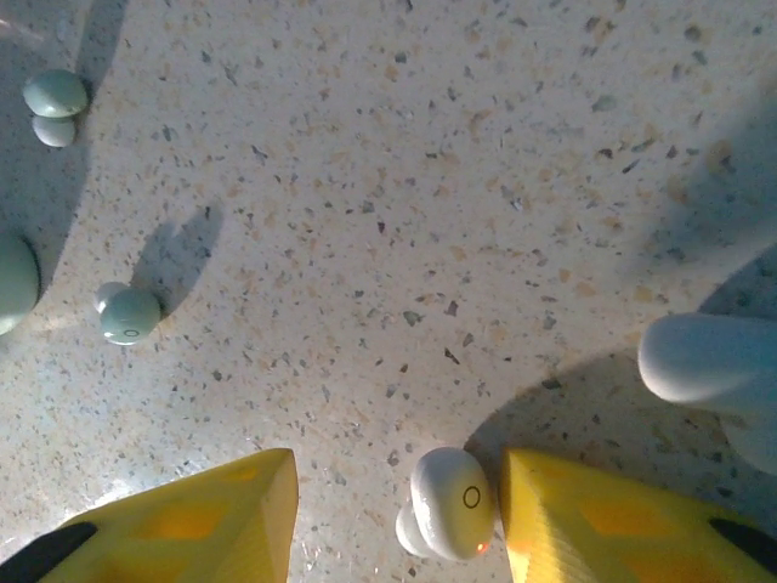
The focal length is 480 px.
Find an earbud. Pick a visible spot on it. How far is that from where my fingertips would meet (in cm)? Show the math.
Where the fingertips would meet: pixel (397, 473), depth ≈ 9.3 cm
Earbud: pixel (446, 521), depth ≈ 8.8 cm
Forward = object depth - fingertip depth = 8.8 - 9.3 = -0.5 cm
Right of the fingertips ≈ 0.9 cm
Down from the fingertips ≈ 0.7 cm
Straight-line distance = √(forward² + right² + down²) = √((-0.5)² + 0.9² + 0.7²) = 1.2 cm
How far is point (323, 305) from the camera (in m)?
0.117
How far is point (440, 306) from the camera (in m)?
0.100
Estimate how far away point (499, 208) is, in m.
0.091
